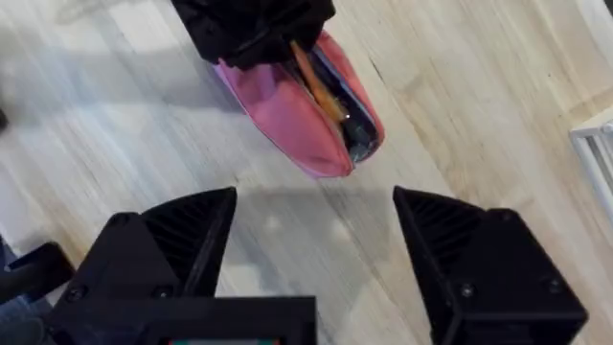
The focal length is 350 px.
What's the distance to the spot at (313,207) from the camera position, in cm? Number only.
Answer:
41.2
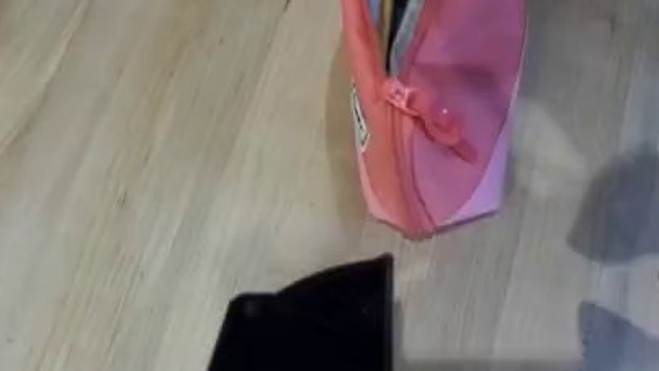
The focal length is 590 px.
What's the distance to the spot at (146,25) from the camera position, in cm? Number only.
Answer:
42.7
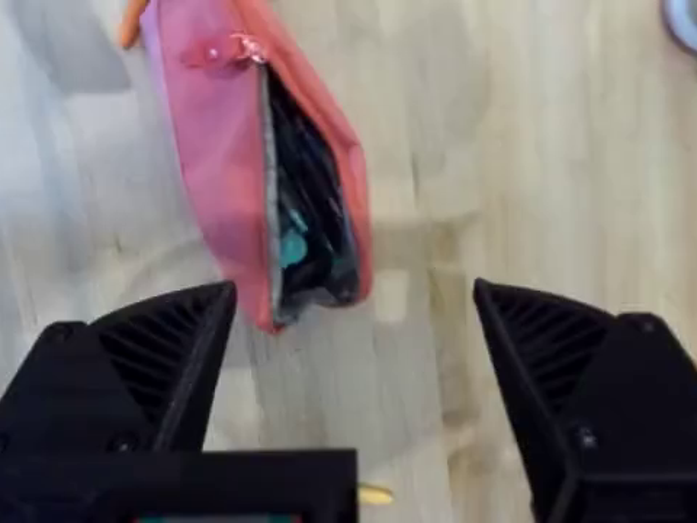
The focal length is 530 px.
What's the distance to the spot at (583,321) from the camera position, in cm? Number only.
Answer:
15.3
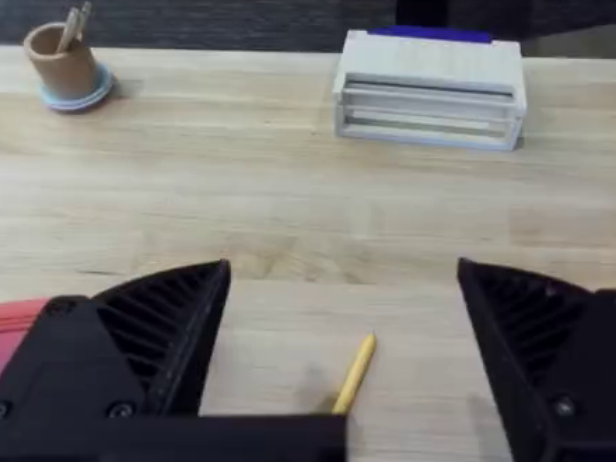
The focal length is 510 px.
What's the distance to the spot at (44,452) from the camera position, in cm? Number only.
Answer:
10.1
